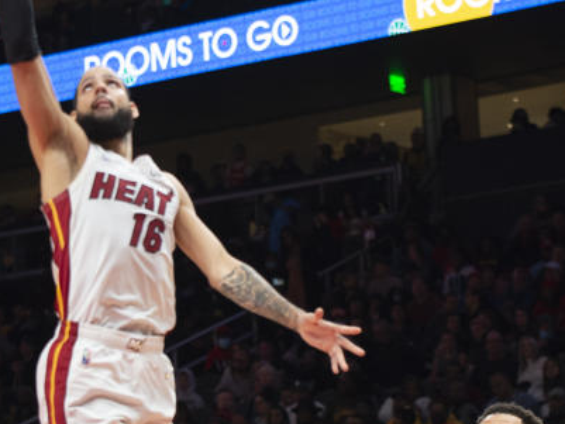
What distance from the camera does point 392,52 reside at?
23.3 meters

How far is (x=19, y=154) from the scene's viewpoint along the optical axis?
92.2 ft

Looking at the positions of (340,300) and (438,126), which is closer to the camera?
(340,300)

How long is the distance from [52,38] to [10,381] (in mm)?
5294

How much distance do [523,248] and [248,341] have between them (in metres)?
3.69

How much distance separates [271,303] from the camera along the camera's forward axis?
250 inches

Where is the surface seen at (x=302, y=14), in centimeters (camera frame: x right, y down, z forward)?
(25, -252, 2219)

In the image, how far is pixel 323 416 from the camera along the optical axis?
17070 millimetres

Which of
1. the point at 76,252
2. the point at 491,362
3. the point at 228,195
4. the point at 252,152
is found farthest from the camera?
the point at 252,152

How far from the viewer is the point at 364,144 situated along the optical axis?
79.0 ft

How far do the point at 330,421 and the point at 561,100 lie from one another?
13.4 metres

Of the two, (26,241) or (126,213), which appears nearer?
(126,213)

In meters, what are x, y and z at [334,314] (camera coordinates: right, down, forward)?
(0.58, 1.14, 19.37)

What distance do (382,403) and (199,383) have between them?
3.44 metres

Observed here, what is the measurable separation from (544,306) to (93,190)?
12490 mm

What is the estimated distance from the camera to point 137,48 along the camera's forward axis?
22971 mm

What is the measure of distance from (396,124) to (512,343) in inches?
495

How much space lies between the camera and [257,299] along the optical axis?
20.9 feet

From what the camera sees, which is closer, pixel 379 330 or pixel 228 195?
pixel 379 330

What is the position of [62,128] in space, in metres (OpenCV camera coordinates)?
(-0.76, -0.29, 5.99)

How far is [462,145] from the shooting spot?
2293 centimetres

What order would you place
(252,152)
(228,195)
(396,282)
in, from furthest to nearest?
(252,152) → (228,195) → (396,282)

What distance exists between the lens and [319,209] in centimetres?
2275
